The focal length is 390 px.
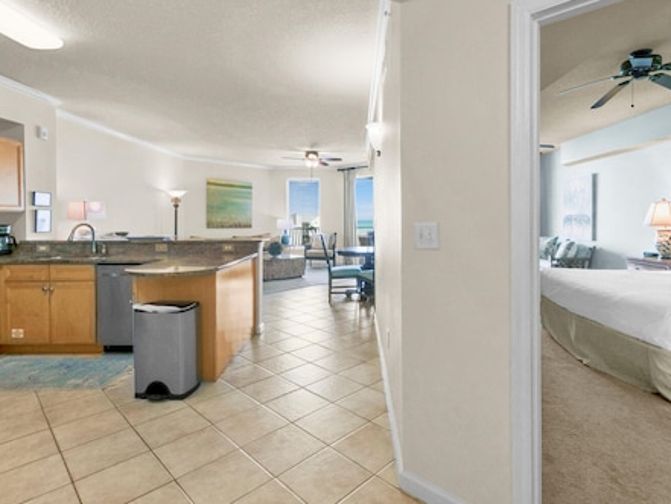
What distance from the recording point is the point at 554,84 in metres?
3.89

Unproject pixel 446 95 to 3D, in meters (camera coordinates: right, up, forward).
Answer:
(0.46, 0.64, 1.57)

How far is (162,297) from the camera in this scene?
3142mm

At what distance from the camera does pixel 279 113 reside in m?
5.13

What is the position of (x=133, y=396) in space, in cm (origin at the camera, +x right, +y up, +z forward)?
(-143, -103, 284)

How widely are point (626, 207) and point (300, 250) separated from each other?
6.54 m

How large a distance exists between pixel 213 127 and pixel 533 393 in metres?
5.66

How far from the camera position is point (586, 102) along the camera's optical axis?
4344 mm

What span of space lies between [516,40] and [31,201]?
16.1 feet

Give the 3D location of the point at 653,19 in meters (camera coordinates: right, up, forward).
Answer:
(2.17, 1.59, 2.54)

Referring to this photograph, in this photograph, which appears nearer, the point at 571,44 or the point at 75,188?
the point at 571,44

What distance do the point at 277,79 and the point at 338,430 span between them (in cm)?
329

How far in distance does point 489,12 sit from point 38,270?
421 cm

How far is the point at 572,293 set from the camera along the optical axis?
334 centimetres

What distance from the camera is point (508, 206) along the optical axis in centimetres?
140

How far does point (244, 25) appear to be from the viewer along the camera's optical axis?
2873mm

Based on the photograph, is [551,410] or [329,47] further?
[329,47]

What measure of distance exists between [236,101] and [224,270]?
2398mm

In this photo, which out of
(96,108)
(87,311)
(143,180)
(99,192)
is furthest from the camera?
(143,180)

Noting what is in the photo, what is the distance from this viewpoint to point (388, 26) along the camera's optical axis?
2459 millimetres

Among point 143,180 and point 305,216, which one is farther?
point 305,216

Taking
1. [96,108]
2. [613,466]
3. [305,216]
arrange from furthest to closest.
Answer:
[305,216], [96,108], [613,466]

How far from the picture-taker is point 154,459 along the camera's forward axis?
2077 millimetres
